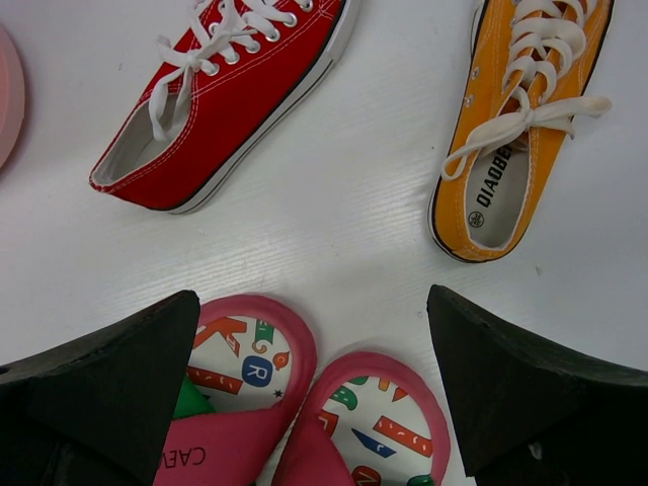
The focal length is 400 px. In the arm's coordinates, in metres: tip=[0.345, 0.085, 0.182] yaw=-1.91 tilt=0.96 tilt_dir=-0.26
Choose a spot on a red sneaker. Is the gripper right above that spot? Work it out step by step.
Red sneaker: pixel (233, 96)
Where the gripper would land: (344, 288)
Gap right in the picture ≈ -0.066 m
Gap up in the picture ≈ 0.126 m
Picture right, in the arm's axes = (cos(yaw), sin(yaw)) = (cos(-1.91), sin(-1.91)) = (-0.333, -0.943)
Picture up, in the arm's axes = (-sin(yaw), cos(yaw)) = (0.943, -0.333)
Move = gap right × picture right + gap up × picture up = -0.066 × (-0.333, -0.943) + 0.126 × (0.943, -0.333) = (0.141, 0.020) m
Target = tip + move = (0.345, 0.085) + (0.141, 0.020) = (0.486, 0.105) m
Length of the move = √(0.141² + 0.020²) = 0.142 m
Lined up (within 0.02 m)? 0.142 ≥ 0.02, so no
